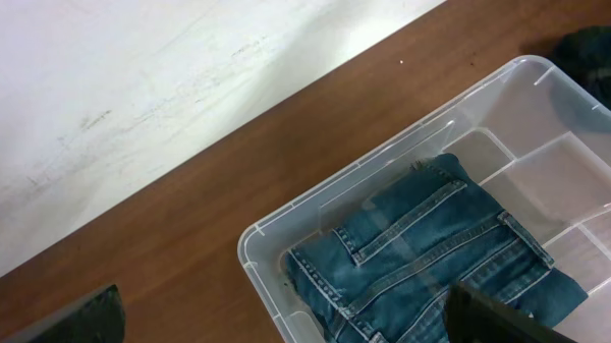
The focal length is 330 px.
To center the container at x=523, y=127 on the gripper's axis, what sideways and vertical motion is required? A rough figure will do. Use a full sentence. The sideways and vertical offset from the gripper's axis to the container at x=523, y=127 is 30 centimetres to the right and 4 centimetres down.
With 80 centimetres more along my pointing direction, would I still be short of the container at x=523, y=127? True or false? False
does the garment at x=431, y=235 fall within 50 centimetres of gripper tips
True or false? True
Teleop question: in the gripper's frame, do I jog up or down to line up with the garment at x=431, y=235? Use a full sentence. In gripper coordinates, pointing straight at the garment at x=431, y=235 requires the gripper to move down.
